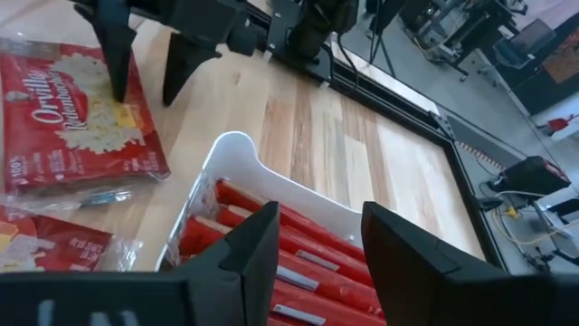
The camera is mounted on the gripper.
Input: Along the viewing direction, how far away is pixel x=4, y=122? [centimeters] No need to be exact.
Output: ~22 cm.
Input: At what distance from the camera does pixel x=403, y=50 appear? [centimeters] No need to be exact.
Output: ~390 cm.
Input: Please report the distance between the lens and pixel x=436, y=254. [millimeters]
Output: ~66 mm.
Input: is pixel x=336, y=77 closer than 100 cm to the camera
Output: Yep.
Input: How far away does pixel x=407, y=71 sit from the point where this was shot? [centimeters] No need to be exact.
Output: ~354 cm.
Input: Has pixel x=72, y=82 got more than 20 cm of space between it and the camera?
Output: Yep.
